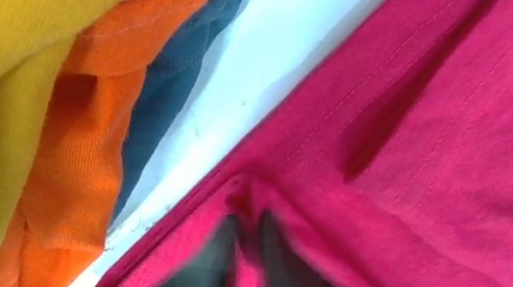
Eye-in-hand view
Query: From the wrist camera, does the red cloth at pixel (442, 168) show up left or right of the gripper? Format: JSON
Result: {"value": "right"}
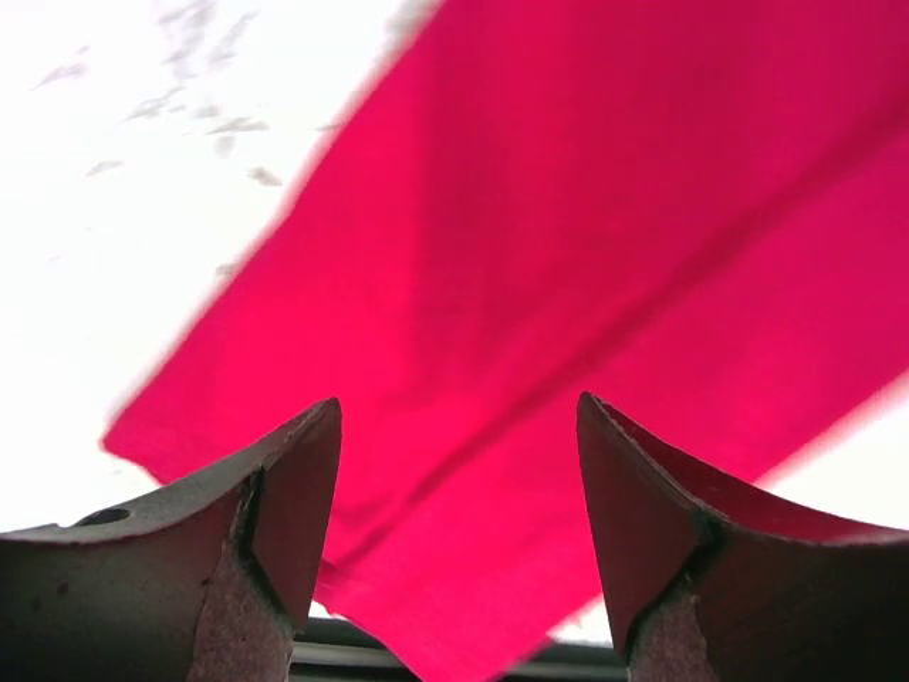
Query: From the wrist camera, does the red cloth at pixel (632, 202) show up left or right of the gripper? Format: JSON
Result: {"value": "right"}
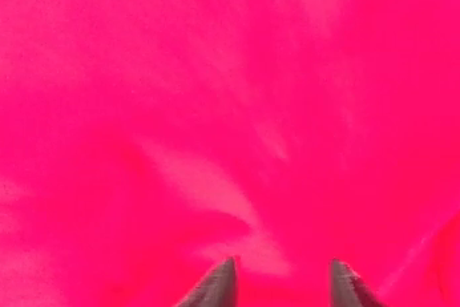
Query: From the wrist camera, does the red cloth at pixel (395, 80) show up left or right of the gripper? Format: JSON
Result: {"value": "right"}
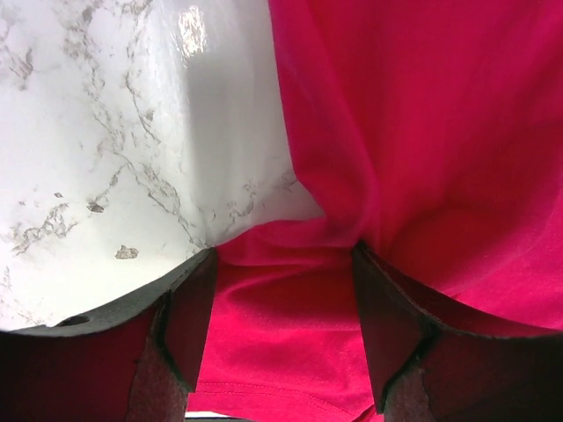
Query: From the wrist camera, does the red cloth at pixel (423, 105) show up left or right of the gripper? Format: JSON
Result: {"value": "right"}
